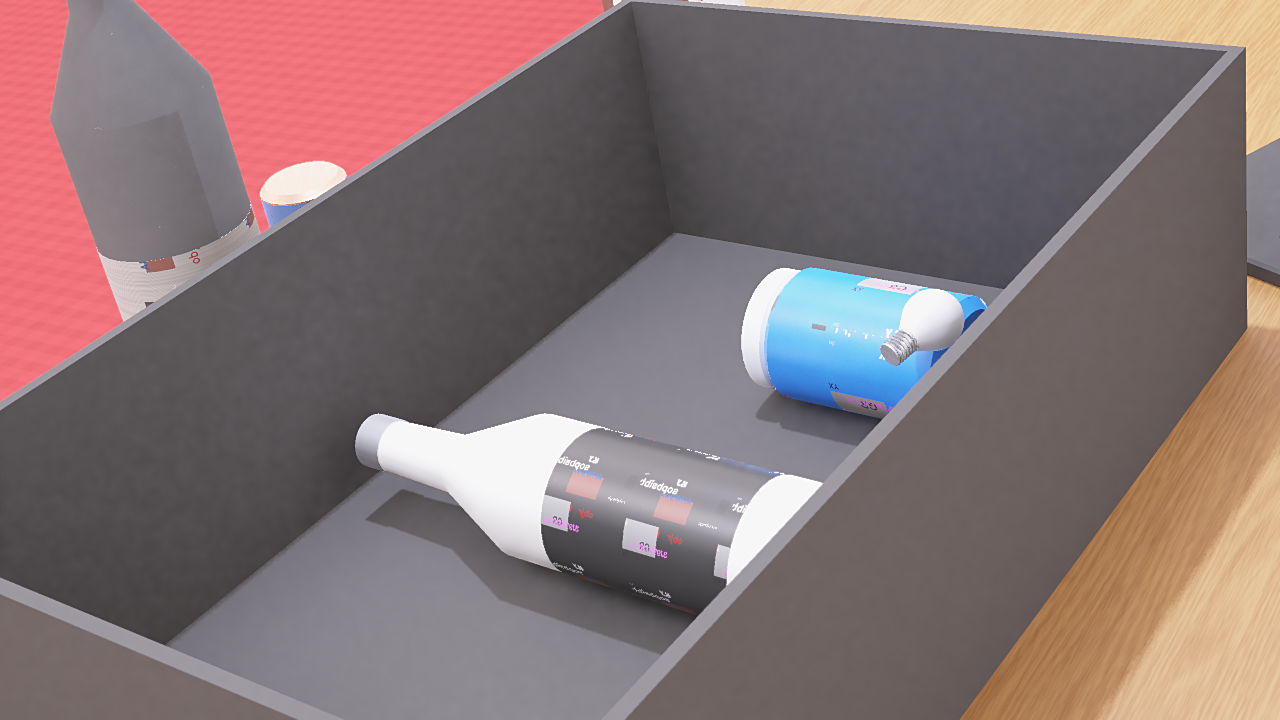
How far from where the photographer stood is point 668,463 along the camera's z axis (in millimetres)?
872

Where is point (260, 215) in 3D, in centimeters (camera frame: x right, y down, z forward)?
(-75.0, -28.6, 361.7)

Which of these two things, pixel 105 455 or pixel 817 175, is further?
pixel 817 175

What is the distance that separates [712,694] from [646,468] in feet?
0.830

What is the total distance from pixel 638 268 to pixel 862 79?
21.1 centimetres

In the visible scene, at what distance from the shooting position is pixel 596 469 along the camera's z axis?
2.898 ft

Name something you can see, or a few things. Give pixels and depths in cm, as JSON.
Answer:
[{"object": "bulb", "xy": [925, 326], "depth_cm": 91.7}, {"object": "bottle", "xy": [599, 500], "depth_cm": 87.4}]

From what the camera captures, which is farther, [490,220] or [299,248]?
[490,220]

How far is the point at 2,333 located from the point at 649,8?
2505 mm

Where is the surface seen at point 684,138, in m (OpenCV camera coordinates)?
(0.029, -0.145, 1.198)

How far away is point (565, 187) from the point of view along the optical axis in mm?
1145

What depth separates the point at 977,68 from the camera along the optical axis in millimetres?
1038

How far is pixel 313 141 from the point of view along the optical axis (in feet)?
12.799

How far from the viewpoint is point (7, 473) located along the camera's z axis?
850 mm

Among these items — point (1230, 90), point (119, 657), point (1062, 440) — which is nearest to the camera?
point (119, 657)

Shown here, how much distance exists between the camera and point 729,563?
0.830 metres

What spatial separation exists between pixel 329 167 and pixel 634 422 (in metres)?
0.248

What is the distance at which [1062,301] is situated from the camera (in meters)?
0.812
